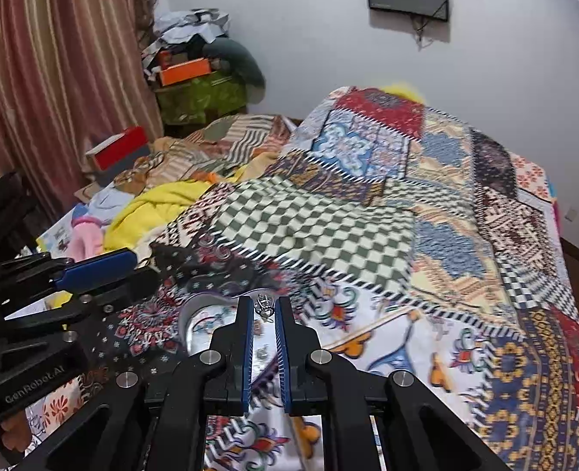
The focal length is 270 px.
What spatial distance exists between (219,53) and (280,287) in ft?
4.946

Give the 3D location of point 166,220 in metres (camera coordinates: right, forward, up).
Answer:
(-0.226, 0.454, 0.029)

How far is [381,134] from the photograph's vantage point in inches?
23.08

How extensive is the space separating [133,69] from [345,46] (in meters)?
1.313

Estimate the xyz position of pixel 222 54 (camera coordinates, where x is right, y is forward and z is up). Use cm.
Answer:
(-35.2, 124.5, 104.7)

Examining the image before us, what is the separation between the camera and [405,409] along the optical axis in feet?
0.174

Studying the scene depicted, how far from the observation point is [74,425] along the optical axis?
3.6cm

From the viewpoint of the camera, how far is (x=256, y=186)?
38.6cm

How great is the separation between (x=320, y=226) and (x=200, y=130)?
38.94 inches

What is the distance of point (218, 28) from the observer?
1205 mm

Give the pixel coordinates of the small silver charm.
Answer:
(264,308)

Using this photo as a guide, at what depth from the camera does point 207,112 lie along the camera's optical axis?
1140 mm

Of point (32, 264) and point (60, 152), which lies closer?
point (32, 264)

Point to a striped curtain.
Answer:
(31, 84)

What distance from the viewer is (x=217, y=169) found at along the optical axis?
0.802 m

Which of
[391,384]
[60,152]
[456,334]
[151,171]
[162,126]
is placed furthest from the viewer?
[162,126]

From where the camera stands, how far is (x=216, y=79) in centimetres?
134.0

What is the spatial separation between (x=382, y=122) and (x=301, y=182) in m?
0.315

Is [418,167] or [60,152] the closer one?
[418,167]
